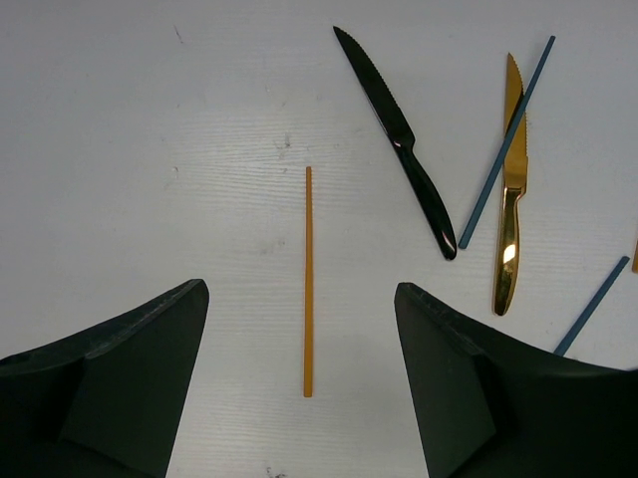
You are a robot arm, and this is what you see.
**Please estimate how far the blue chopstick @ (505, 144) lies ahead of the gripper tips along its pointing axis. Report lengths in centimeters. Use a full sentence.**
The blue chopstick @ (505, 144) lies ahead of the gripper tips, along the gripper axis, by 18.4 centimeters.

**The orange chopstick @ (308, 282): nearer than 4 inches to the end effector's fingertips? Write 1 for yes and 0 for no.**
0

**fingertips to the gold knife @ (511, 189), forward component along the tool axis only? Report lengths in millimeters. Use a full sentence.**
Depth-wise, along the approach, the gold knife @ (511, 189) lies in front of the fingers by 156 millimeters.

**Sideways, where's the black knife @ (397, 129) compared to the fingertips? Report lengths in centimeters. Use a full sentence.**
The side-to-side move that centers the gripper on the black knife @ (397, 129) is 7.2 centimeters right.

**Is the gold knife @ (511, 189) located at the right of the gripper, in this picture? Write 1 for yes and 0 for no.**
1

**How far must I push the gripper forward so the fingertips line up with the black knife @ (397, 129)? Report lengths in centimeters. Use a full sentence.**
The along-axis distance from the fingertips to the black knife @ (397, 129) works out to 19.4 centimeters.

